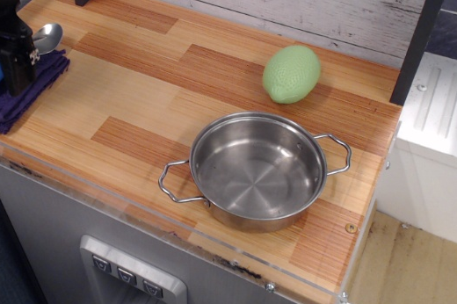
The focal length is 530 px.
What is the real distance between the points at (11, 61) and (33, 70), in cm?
3.5
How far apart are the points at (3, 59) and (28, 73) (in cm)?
3.7
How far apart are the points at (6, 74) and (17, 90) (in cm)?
1.8
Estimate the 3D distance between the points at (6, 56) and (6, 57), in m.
0.001
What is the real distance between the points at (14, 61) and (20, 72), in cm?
2.6
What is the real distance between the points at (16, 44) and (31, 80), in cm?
5.2
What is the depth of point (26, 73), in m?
0.451
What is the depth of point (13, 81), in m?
0.433
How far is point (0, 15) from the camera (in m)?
0.425
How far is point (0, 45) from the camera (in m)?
0.426
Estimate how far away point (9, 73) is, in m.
0.428
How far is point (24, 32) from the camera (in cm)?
40.7
